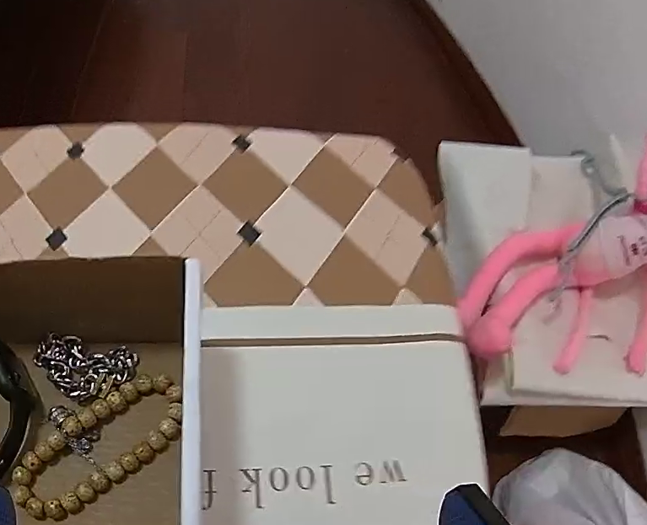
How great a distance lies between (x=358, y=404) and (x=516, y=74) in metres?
1.070

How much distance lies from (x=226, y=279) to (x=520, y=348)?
0.434m

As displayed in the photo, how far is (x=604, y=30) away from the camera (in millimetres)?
770

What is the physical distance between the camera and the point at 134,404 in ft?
0.779

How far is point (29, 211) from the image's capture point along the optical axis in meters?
0.302

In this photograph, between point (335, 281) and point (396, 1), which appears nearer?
point (335, 281)

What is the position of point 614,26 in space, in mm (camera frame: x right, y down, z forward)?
(524, -425, 742)

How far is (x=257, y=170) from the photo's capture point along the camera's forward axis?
355 millimetres

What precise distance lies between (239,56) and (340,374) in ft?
3.898

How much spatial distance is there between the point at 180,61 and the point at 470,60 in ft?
2.501

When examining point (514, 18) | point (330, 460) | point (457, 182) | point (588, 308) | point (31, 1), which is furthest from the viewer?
point (31, 1)

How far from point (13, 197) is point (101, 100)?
89.6 cm

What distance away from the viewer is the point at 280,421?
25.0 centimetres

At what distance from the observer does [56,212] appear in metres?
0.305

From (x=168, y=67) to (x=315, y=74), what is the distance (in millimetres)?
367

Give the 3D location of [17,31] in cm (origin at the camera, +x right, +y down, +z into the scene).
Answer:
(-86.9, -74.2, 126.2)

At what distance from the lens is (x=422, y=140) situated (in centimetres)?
118.2

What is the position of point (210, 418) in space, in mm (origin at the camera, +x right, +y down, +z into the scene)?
(-55, 77, 244)

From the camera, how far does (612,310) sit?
2.256 ft

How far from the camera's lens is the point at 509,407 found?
2.151 feet

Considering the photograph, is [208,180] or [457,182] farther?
[457,182]

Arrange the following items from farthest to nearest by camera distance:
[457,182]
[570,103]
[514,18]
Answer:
[514,18] → [570,103] → [457,182]

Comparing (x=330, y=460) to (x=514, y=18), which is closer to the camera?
(x=330, y=460)
